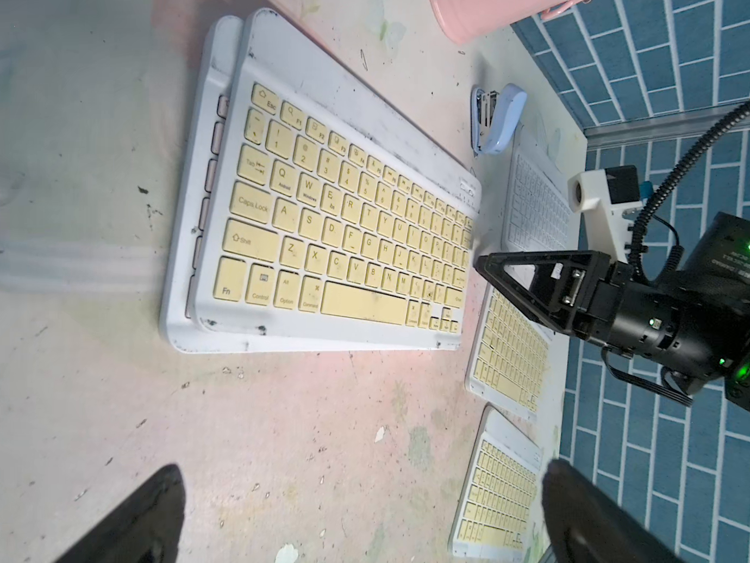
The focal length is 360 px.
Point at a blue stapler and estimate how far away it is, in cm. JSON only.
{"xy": [496, 108], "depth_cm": 34.3}
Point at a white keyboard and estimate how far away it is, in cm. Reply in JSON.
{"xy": [500, 491], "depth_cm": 45.9}
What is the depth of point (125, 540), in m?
0.07
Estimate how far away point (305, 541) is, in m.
0.24
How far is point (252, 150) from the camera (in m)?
0.17
